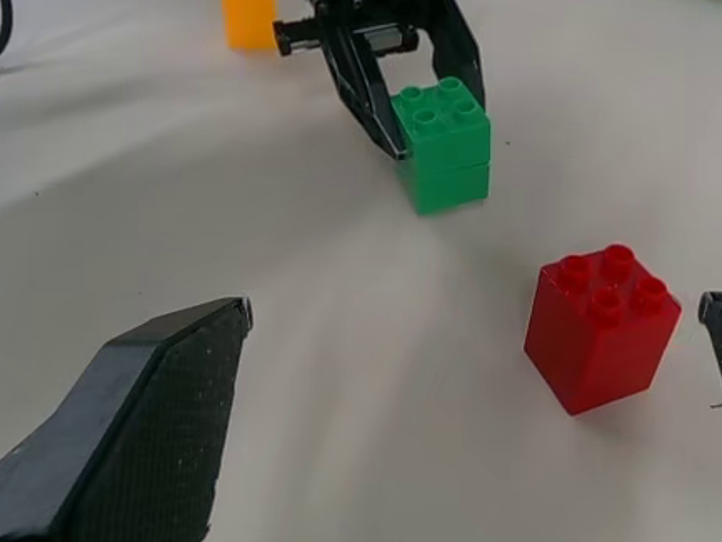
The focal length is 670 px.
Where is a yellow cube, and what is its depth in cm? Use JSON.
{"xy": [247, 4], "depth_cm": 37.3}
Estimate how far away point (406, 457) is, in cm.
19.0
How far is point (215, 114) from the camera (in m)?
0.331
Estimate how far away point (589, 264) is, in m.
0.200
